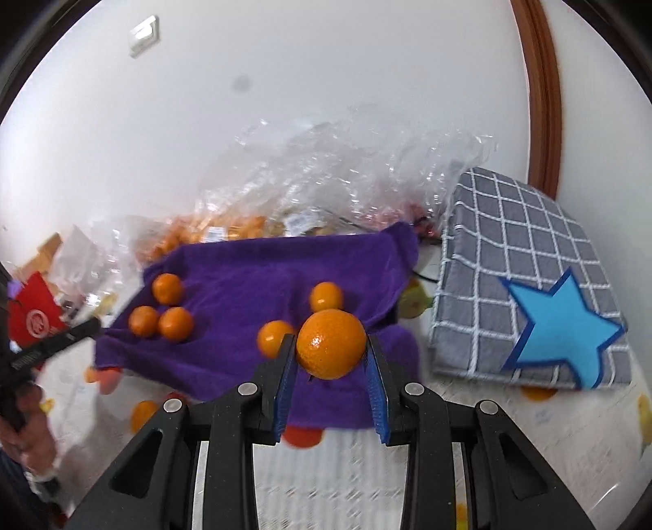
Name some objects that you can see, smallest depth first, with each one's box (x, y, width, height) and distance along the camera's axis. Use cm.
- gray checkered cushion: [429, 168, 202, 220], 25.8 cm
- purple cloth: [95, 223, 324, 205], 30.3 cm
- clear plastic bag: [194, 105, 301, 136], 31.4 cm

